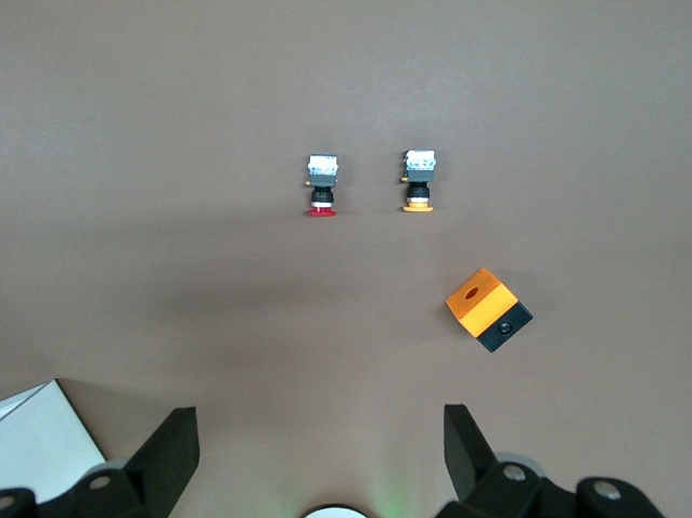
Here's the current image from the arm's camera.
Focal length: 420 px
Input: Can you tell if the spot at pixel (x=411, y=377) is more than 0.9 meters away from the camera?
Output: no
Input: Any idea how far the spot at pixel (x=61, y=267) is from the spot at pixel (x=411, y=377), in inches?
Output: Just about 20.7 inches.
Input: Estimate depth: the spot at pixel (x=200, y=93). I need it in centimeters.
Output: 52.7 centimeters or so.
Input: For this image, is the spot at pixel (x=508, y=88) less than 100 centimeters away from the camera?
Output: yes
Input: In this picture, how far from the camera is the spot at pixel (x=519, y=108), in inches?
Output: Its depth is about 21.0 inches.
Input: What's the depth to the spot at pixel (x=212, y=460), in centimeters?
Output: 66.5 centimeters, roughly.
